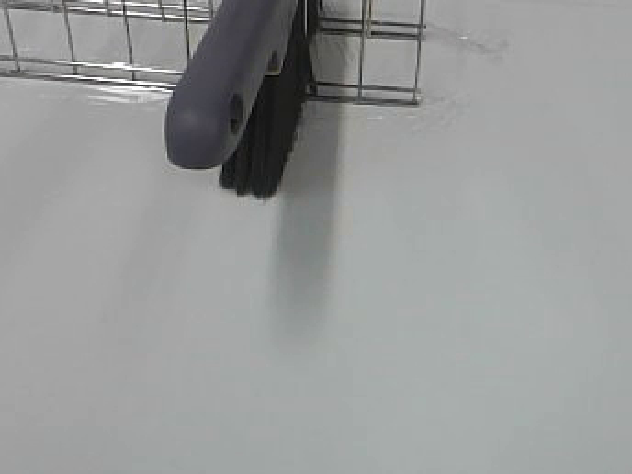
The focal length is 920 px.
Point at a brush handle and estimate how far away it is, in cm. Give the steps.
Pixel: (243, 46)
Endpoints: (200, 41), (263, 74)
Size in pixels = sqrt((263 - 200)^2 + (74 - 41)^2) = 71 px
Actual size ≈ 3.0 cm
Distance from the camera = focal length * actual size / size in pixels = 920 * 3.0 / 71 = 38.9 cm
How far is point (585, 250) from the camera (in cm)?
51.4
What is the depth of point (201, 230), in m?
0.51
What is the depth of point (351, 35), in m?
0.64
